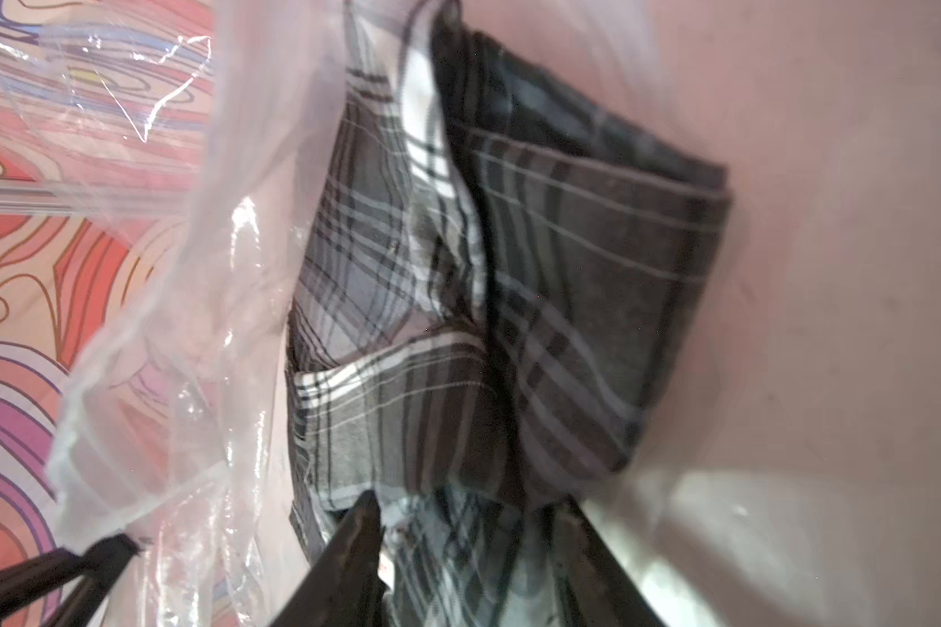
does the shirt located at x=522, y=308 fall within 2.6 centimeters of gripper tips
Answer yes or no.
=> no
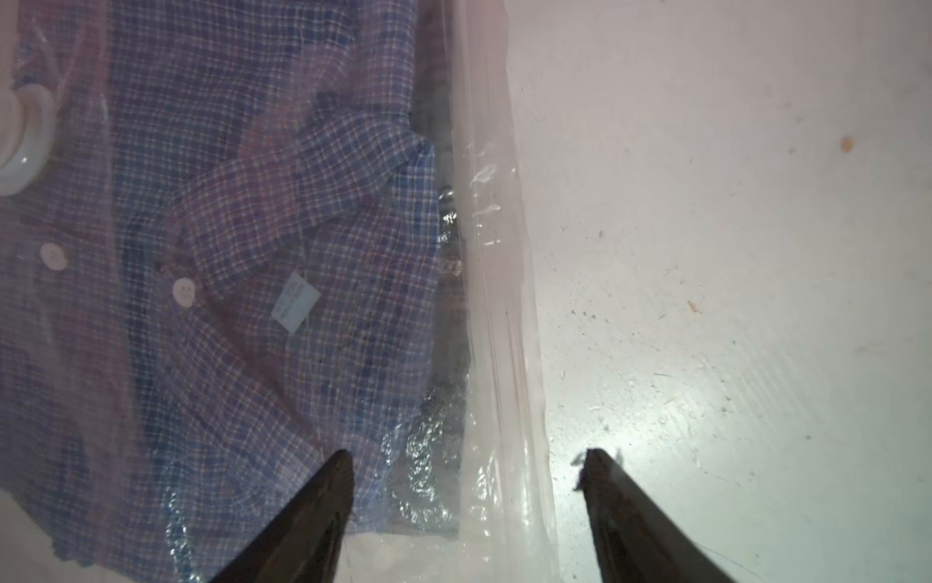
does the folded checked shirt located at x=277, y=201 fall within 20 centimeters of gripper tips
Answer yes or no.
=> yes
